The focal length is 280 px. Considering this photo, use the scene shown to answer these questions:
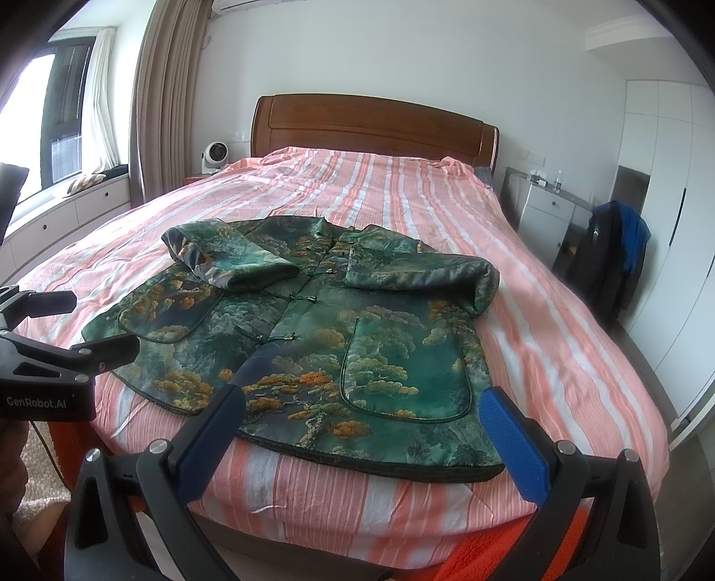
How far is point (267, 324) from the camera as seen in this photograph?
1.014 feet

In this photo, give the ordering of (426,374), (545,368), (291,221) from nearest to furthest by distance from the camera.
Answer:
(426,374), (545,368), (291,221)

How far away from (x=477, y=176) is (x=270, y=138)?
150.8cm

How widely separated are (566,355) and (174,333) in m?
0.572

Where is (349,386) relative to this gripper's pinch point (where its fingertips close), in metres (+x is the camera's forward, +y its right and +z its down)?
(0.117, -0.012, 0.038)

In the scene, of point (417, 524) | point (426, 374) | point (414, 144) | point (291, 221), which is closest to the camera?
point (417, 524)

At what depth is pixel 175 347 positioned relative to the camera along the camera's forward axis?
0.248 meters

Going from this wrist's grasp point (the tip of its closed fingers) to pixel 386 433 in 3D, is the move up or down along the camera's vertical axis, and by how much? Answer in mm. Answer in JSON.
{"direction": "down", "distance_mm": 69}

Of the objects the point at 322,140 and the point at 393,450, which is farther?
the point at 322,140

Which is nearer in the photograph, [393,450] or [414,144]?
[393,450]

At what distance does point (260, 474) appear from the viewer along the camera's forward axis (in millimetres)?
195

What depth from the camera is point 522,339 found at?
38.1cm

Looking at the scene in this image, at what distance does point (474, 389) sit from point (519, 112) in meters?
2.266

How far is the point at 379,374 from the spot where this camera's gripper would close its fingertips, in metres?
0.134

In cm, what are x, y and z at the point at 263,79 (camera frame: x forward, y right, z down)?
(151.6, -77.0, -180.0)

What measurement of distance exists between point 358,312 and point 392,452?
0.187m

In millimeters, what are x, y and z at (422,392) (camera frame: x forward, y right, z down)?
(248, 59, 82)

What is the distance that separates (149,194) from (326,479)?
2.347 meters

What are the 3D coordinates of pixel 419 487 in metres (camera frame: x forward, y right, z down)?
(0.206, 0.054, 0.165)

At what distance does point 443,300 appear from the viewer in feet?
1.293

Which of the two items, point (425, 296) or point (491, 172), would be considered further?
point (491, 172)

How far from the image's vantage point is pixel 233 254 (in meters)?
0.394

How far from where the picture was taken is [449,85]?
1443mm

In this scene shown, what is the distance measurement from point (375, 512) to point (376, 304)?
25.3 cm

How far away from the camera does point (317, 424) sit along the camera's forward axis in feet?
0.683

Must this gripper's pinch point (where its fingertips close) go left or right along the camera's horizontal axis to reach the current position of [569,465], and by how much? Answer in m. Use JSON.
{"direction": "right", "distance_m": 0.062}

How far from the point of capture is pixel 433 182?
1495 mm
